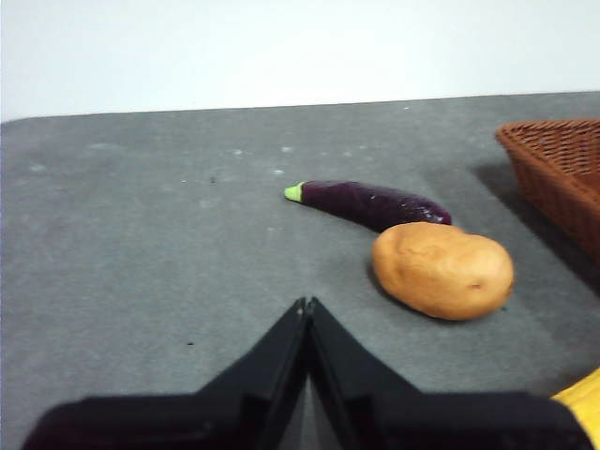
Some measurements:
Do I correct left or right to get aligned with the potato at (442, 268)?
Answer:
right
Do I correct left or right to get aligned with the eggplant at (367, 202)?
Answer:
right
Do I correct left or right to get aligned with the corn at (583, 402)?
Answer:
right
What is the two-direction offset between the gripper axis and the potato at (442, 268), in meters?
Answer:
0.086 right, then 0.048 down
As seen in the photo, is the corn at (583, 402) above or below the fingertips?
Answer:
Below
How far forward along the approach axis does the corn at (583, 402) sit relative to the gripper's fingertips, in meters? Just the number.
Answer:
0.044
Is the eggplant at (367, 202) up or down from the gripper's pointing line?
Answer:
down
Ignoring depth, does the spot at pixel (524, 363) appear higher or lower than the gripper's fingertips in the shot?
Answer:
Lower
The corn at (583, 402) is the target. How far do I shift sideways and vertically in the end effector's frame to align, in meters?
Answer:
0.130 right, then 0.076 down
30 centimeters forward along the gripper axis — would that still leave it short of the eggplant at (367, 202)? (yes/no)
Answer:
No
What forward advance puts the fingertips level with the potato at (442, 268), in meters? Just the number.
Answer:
0.129
